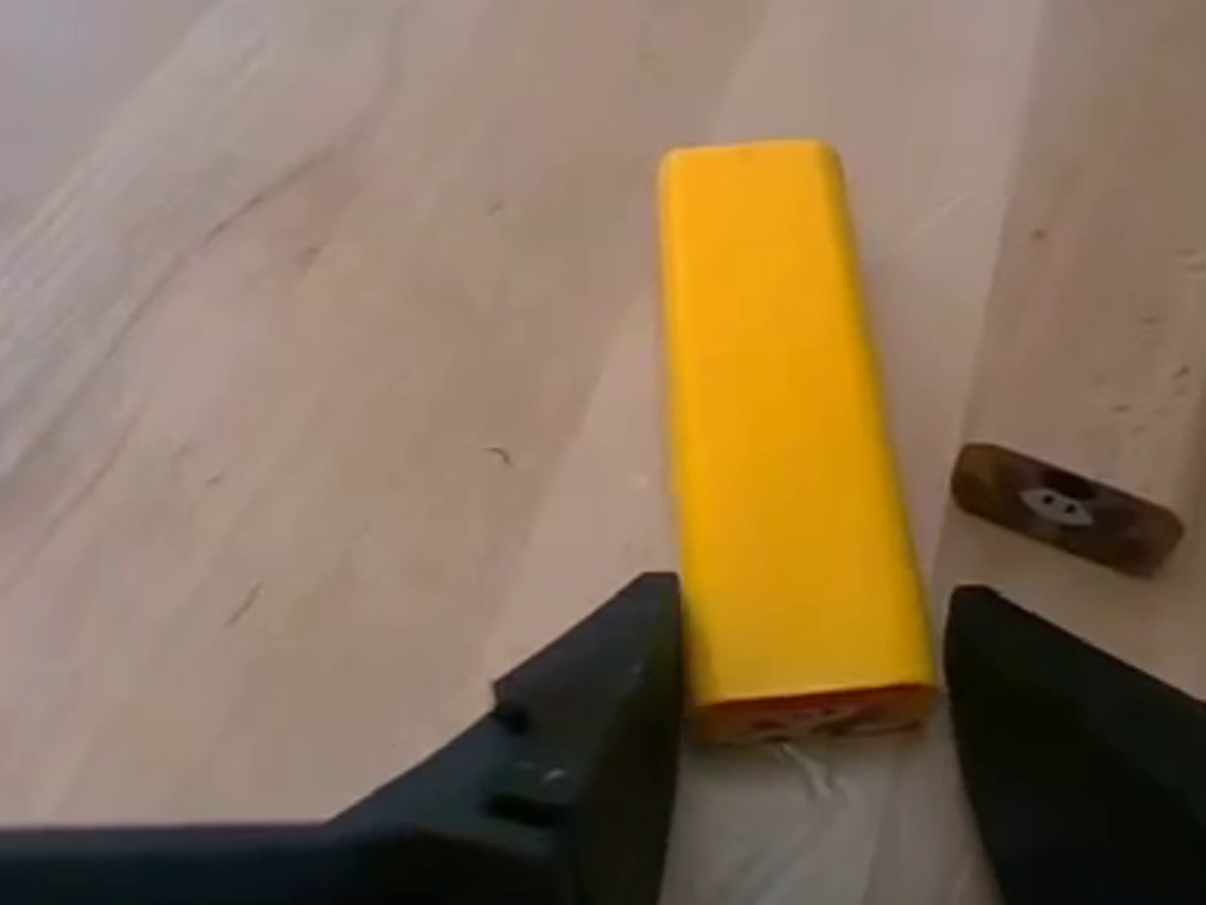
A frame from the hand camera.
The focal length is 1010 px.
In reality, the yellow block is twenty-three millimetres wide.
